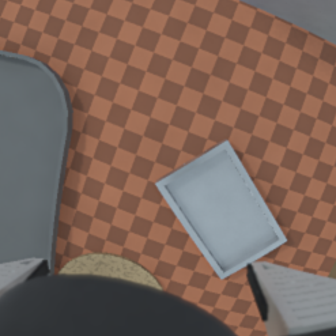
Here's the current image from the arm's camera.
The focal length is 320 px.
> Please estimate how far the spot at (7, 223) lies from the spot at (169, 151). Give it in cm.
14.7 cm
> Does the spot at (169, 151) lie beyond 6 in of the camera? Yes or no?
yes
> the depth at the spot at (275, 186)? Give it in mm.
230 mm
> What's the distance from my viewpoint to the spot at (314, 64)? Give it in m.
0.211 m
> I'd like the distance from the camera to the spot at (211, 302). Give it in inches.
9.9 in
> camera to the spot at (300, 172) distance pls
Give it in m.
0.227 m
